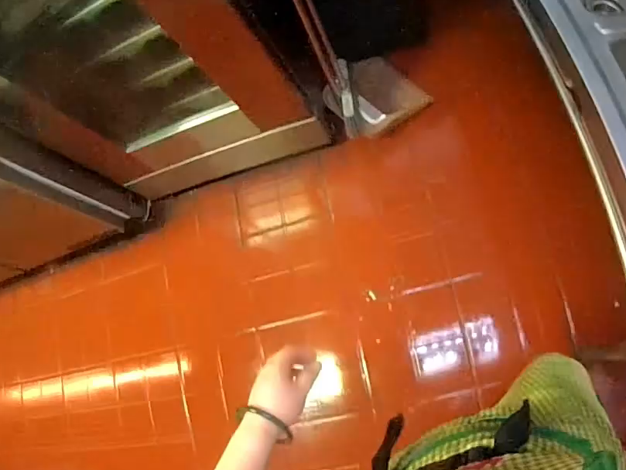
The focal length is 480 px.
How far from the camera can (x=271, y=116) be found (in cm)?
130.1

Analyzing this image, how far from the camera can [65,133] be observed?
3.661 feet

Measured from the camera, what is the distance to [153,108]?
3.612 feet

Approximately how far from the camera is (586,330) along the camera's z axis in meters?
1.09

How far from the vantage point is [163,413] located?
4.792 feet

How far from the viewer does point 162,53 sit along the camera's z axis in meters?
0.97
